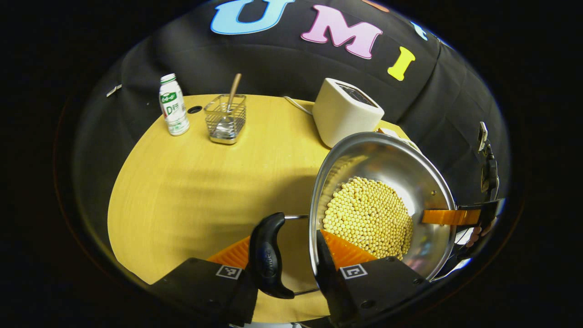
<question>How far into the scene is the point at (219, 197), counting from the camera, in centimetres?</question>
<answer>24.4</answer>
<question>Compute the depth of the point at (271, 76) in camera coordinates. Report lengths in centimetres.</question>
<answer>51.9</answer>
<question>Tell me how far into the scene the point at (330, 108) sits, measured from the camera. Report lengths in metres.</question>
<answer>0.340</answer>
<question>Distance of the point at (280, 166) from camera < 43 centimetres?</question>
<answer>yes</answer>
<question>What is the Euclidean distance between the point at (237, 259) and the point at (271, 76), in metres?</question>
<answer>0.689</answer>
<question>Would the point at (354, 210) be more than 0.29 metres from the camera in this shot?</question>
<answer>no</answer>
